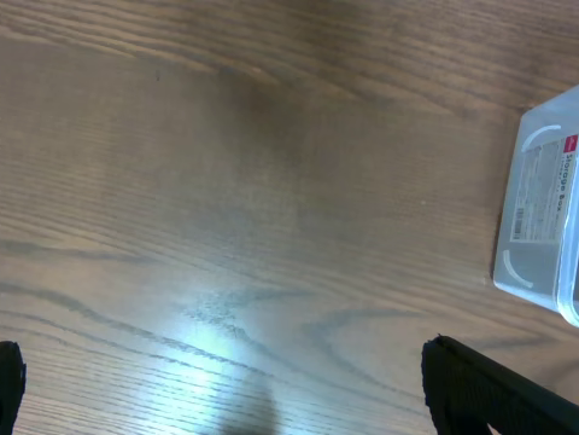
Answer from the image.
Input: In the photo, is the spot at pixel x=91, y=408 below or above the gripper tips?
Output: In the photo, the spot at pixel x=91, y=408 is below the gripper tips.
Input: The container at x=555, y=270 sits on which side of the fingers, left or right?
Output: The container at x=555, y=270? right.
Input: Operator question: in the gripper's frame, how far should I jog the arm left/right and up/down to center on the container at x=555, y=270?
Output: It's 210 mm right and 69 mm down in the gripper's frame.
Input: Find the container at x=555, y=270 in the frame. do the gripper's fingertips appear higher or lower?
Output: The gripper's fingertips are lower in the frame.
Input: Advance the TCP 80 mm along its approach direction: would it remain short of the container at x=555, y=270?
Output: yes
